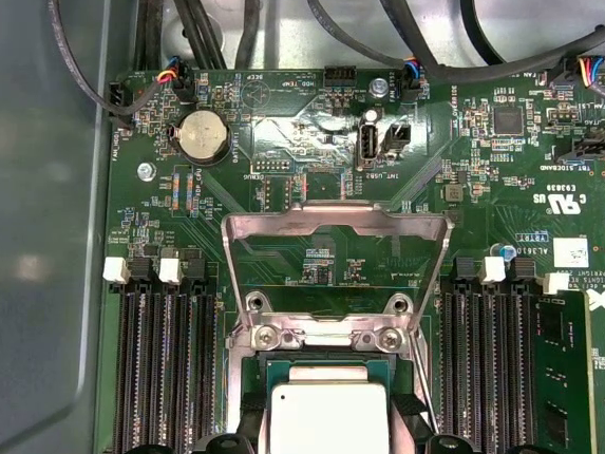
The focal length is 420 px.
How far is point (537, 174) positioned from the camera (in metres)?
0.166

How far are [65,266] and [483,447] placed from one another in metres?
0.165

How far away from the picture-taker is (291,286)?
164mm

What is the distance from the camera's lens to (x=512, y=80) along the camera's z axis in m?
0.171

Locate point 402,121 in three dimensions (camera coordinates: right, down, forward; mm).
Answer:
(41, -43, 170)

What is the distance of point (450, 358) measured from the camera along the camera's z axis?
0.514ft

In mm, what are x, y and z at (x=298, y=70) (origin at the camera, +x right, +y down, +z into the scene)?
(-2, -65, 174)

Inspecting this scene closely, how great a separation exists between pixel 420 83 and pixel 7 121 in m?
0.137

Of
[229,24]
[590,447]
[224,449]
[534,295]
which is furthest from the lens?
[229,24]

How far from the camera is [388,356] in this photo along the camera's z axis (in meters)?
0.153

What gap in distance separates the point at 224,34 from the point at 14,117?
106 millimetres

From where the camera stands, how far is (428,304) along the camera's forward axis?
162 mm

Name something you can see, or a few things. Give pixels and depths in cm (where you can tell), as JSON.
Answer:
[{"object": "cover", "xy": [336, 219]}, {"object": "cpu", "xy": [329, 432], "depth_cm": 14.2}]

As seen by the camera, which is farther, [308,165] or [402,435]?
[308,165]

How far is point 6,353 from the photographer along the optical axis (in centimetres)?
11.8

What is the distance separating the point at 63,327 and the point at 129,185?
60mm

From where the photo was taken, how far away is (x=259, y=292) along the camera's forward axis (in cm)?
16.3

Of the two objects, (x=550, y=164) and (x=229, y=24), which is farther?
(x=229, y=24)
